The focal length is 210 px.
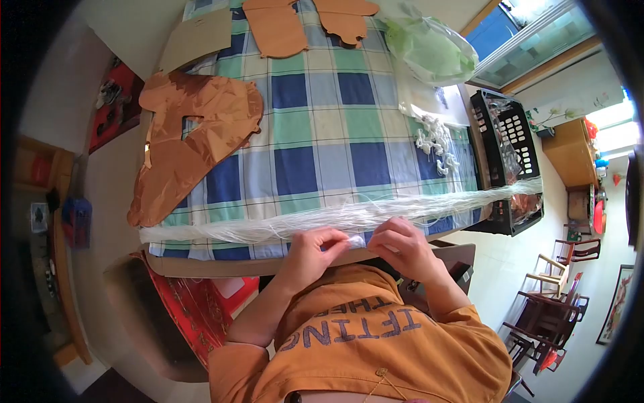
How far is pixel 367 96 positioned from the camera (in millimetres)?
413

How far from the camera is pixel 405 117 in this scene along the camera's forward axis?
425 millimetres

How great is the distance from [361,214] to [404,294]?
562 mm

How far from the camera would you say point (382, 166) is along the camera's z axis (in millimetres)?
407

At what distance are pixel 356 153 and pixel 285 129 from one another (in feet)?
0.484

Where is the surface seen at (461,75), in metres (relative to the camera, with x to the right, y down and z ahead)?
(0.347, -0.323, 0.378)

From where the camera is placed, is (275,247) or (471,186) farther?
(471,186)

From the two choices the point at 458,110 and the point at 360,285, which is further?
the point at 458,110

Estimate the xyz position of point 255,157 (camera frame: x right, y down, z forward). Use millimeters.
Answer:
(-136, -81, 371)

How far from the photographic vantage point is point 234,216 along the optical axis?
0.358 meters

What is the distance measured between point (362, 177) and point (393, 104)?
19.4cm

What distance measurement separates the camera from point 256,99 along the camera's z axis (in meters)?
0.361

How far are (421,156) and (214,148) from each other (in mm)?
438

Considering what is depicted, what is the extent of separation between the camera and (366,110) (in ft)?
1.339

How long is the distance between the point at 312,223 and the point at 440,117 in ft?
1.320

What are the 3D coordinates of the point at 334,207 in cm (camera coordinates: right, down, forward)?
(1.4, 1.4, 38.4)

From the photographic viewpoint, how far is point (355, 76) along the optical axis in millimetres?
411

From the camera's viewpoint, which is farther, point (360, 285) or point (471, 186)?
point (471, 186)

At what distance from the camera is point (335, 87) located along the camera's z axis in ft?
1.328

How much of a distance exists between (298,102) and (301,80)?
6.0 centimetres

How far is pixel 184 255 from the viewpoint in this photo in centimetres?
33.7
